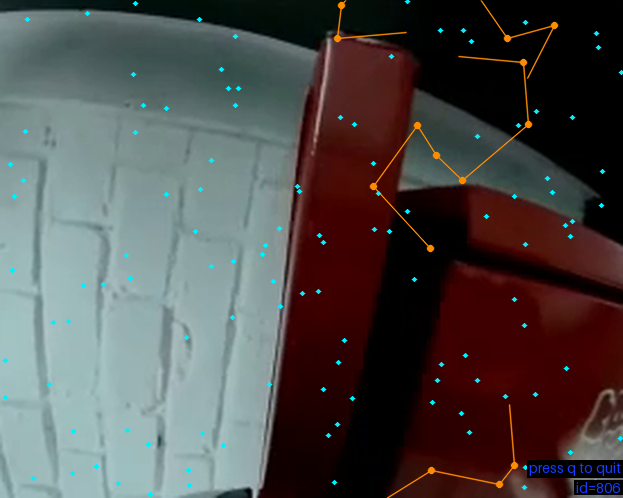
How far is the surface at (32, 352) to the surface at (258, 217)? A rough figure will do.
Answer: about 10 inches
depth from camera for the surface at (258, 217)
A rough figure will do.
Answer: about 13 inches
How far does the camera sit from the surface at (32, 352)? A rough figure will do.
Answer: about 11 inches
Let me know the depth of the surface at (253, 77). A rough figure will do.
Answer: about 11 inches
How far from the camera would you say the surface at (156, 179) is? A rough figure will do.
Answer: about 11 inches
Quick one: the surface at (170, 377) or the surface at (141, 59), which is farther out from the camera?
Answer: the surface at (170, 377)
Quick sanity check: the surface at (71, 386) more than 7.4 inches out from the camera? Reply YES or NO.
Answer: YES
